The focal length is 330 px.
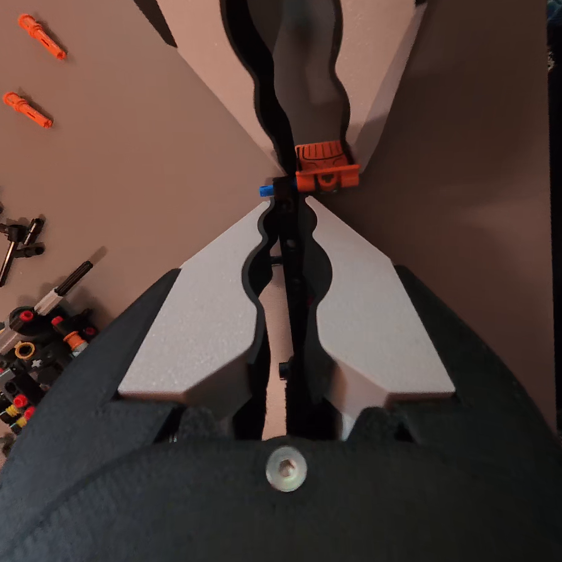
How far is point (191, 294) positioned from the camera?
87 mm

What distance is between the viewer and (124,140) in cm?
16.1

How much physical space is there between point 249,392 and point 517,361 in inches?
5.22

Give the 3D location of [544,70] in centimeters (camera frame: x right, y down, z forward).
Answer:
(10.0, -8.0, 11.5)

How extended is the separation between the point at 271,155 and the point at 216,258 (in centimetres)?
5.2

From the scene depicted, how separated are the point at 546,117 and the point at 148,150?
17.3cm

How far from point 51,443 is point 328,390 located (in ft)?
0.167

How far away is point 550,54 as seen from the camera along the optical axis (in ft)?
0.475

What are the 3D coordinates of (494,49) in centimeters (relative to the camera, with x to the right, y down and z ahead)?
(8.3, -9.0, 11.6)

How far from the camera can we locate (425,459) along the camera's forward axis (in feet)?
0.176

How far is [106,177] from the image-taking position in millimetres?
169

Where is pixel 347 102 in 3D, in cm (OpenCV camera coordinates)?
(2.1, -5.8, 10.1)

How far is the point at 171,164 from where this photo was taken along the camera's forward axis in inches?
6.26

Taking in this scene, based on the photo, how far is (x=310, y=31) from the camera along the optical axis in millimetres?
128

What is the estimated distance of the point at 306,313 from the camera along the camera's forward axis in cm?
14.2

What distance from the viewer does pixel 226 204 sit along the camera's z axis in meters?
0.159

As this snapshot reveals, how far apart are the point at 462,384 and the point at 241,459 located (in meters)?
0.043

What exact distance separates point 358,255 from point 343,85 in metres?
0.051
